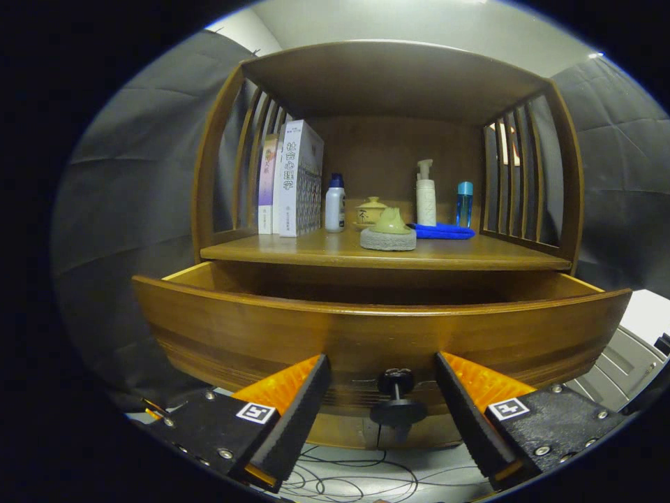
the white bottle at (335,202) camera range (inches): 17
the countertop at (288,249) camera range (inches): 11
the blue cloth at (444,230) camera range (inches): 15
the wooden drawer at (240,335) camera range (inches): 6
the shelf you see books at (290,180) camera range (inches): 15
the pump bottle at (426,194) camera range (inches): 18
